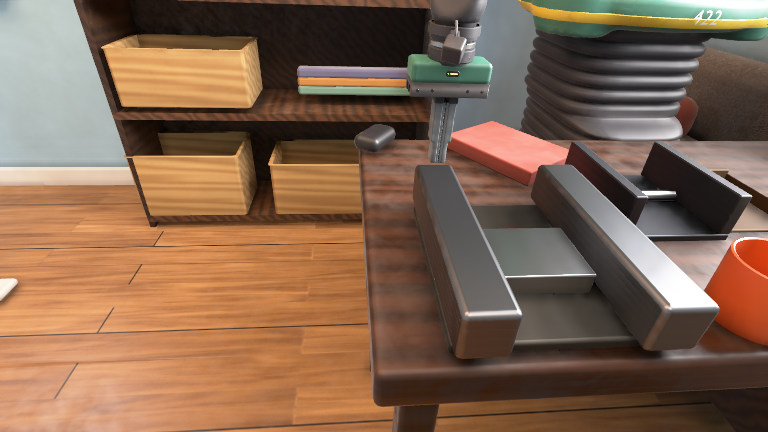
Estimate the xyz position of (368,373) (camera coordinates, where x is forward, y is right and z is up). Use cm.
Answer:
(128.2, -4.9, -49.8)

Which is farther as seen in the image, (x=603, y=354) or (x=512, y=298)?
(x=603, y=354)

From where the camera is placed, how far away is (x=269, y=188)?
83.32 inches

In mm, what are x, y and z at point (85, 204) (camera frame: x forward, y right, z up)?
(2035, -1499, 58)

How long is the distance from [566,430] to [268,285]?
112.2cm

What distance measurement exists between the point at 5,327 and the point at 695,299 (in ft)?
6.22

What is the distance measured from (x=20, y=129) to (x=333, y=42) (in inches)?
66.26

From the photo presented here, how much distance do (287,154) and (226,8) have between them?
0.68 m

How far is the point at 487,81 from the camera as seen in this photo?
56.2 cm

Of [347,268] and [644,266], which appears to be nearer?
[644,266]

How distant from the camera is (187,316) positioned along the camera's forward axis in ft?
4.76

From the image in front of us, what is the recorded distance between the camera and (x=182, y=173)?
5.766 feet

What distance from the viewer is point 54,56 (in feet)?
6.24

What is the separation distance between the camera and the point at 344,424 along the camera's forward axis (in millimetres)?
1142

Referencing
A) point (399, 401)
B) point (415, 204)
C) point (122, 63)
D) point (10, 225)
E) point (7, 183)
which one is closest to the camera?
point (399, 401)

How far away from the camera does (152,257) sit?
1.71 m

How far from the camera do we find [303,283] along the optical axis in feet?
5.30

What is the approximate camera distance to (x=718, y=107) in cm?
145.3

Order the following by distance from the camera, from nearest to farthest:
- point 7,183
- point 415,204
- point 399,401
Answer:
point 399,401 → point 415,204 → point 7,183

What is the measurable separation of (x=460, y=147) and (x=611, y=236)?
0.42m

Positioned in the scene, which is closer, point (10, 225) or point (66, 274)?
point (66, 274)

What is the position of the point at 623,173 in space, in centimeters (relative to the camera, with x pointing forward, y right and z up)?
(82.2, 48.6, 8.6)

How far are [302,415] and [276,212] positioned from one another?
0.99 meters
